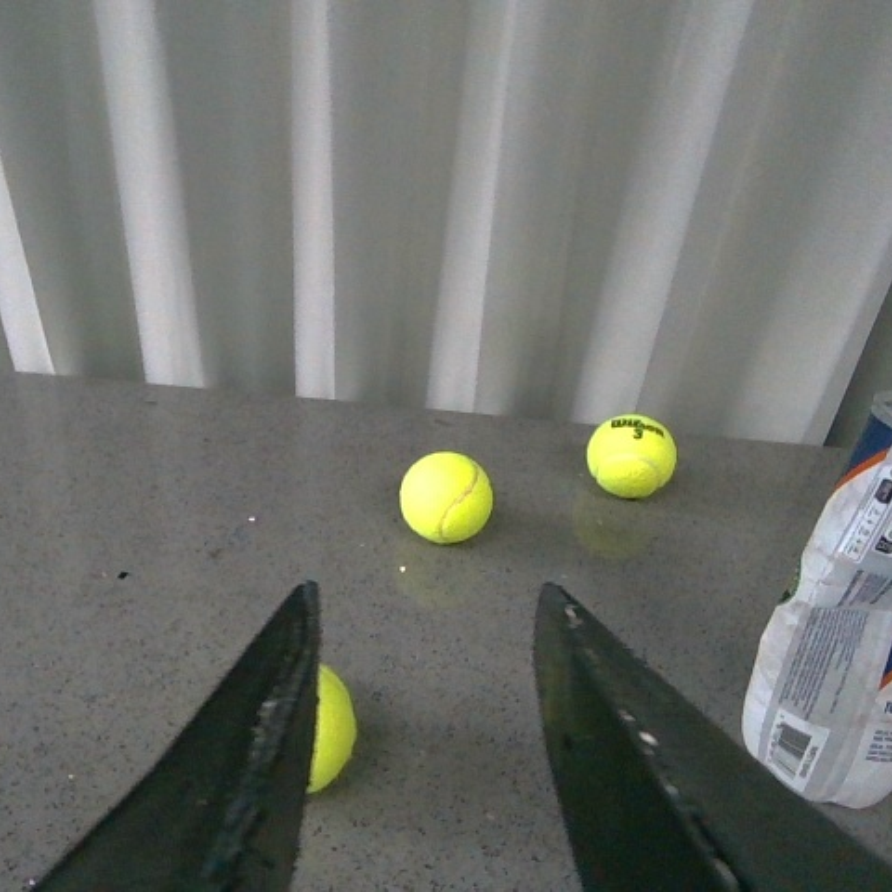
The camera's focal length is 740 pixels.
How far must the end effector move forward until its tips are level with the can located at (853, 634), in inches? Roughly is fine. 6 in
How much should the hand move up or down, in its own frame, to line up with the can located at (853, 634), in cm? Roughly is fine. 16 cm down
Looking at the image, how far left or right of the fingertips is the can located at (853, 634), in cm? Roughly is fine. 21 cm to the right
